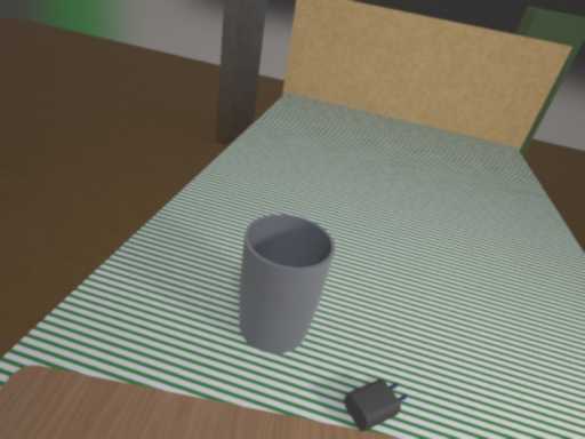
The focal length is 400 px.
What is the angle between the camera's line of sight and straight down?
57°

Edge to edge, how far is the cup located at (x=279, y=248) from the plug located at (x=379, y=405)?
0.07 metres

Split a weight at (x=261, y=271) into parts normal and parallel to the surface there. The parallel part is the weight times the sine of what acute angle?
90°

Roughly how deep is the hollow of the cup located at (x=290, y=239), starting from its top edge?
0.11 metres

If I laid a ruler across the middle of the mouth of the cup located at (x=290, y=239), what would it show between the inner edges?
0.08 metres

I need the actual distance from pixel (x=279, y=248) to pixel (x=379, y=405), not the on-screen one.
0.17 metres

